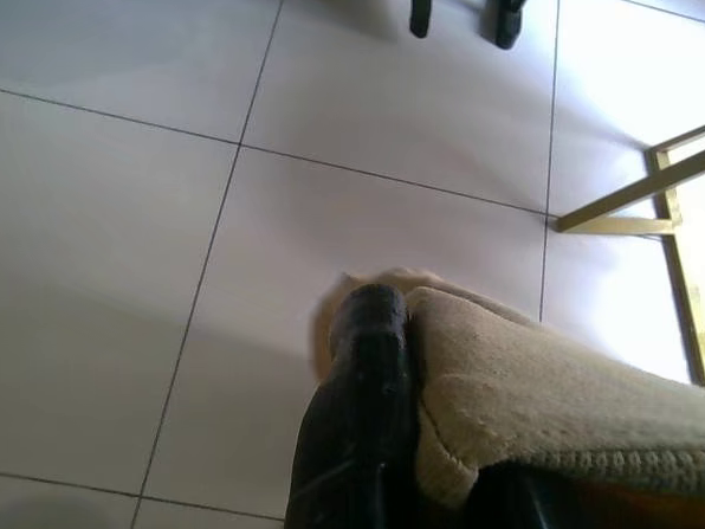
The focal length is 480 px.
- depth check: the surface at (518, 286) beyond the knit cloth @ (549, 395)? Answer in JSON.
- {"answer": true}
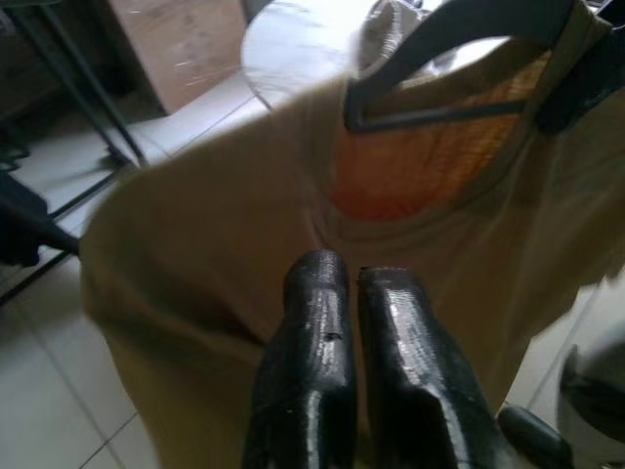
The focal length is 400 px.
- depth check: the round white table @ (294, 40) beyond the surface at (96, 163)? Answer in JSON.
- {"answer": false}
